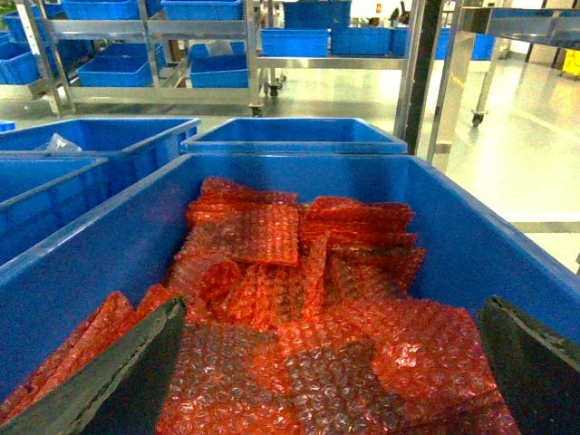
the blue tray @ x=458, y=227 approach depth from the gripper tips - 24.2 cm
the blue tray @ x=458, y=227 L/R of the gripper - right
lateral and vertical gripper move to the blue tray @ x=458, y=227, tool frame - right 15.1 cm / down 11.5 cm
